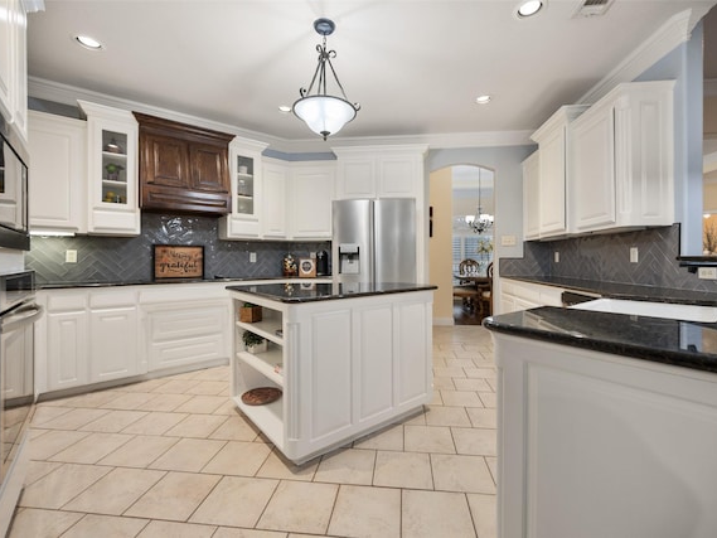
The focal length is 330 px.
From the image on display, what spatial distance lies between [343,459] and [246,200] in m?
3.07

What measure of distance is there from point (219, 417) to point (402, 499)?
4.65 ft

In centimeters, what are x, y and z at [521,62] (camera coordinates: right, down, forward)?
(131, -166, 259)

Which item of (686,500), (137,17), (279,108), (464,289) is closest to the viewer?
(686,500)

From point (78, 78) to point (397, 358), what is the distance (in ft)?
11.7

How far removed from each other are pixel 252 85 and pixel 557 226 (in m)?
3.12

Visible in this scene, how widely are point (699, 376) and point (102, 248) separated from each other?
4.11 meters

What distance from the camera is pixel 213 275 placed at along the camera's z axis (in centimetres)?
394

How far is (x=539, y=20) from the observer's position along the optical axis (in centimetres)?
212

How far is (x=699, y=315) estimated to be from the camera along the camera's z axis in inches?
51.3

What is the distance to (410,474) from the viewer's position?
1.65 metres

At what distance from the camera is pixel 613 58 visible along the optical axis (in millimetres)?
2505

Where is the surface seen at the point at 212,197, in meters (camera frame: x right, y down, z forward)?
(-1.54, -0.76, 3.53)

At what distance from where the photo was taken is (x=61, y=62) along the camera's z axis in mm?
2695

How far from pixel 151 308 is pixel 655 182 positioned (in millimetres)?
4085

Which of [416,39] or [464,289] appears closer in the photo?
[416,39]

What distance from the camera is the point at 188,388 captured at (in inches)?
112

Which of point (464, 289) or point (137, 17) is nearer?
point (137, 17)

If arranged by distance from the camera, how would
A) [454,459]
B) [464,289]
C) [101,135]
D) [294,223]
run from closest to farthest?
[454,459] → [101,135] → [294,223] → [464,289]

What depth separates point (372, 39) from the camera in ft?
7.70

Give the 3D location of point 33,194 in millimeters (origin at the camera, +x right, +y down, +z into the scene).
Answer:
(-2573, -590, 2693)

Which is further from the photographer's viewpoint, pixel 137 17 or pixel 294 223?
pixel 294 223

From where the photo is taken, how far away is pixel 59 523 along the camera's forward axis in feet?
4.65
